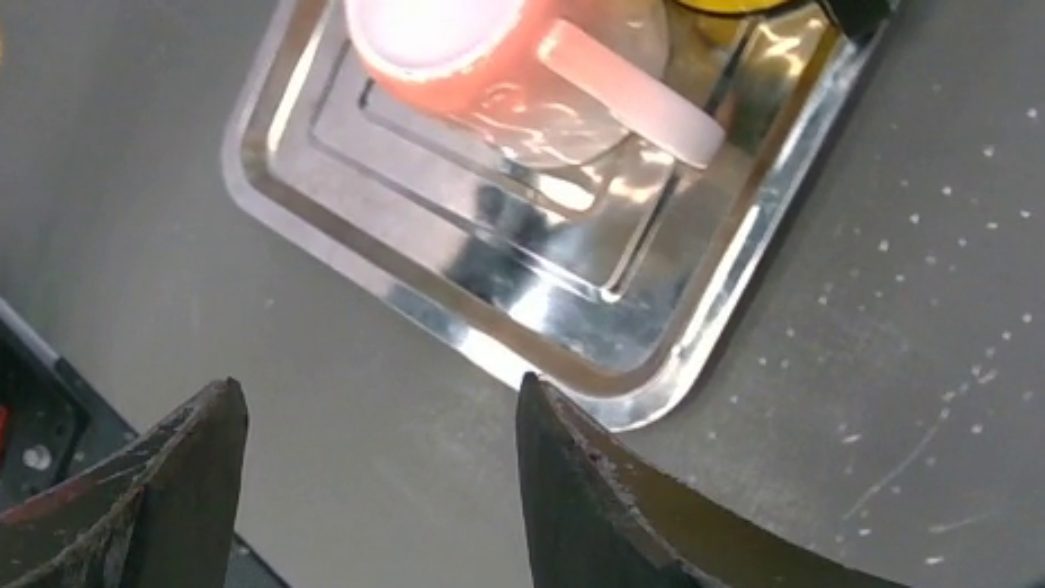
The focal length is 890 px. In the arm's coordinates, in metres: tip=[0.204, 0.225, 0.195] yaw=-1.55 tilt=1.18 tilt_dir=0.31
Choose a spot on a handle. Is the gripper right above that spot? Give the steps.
Handle: at (640, 102)
Where the gripper would land: (702, 433)
Error right in the picture ≈ 0.007 m (measured in the arm's xy plane; from this camera angle, the point appears left of the landing spot)
Error up in the picture ≈ 0.095 m
Picture right, in the arm's axes = (cos(yaw), sin(yaw)) = (cos(-1.55), sin(-1.55)) = (0.021, -1.000)
Picture up, in the arm's axes = (-sin(yaw), cos(yaw)) = (1.000, 0.021)
Move = error right × picture right + error up × picture up = 0.007 × (0.021, -1.000) + 0.095 × (1.000, 0.021) = (0.095, -0.005) m
New position = tip + move = (0.204, 0.225) + (0.095, -0.005) = (0.299, 0.220) m
Distance to move = √(0.095² + (-0.005)²) = 0.095 m
Lined up (within 0.02 m)? 0.095 ≥ 0.02, so no
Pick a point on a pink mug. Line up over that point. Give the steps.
Pink mug: at (501, 16)
Where the gripper would land: (702, 433)
Error right in the picture ≈ -0.022 m
Error up in the picture ≈ 0.116 m
Picture right, in the arm's axes = (cos(yaw), sin(yaw)) = (cos(-1.55), sin(-1.55)) = (0.021, -1.000)
Picture up, in the arm's axes = (-sin(yaw), cos(yaw)) = (1.000, 0.021)
Move = error right × picture right + error up × picture up = -0.022 × (0.021, -1.000) + 0.116 × (1.000, 0.021) = (0.116, 0.024) m
New position = tip + move = (0.204, 0.225) + (0.116, 0.024) = (0.320, 0.249) m
Distance to move = √(0.116² + 0.024²) = 0.118 m
Lined up before the move (within 0.02 m)? 0.118 ≥ 0.02, so no
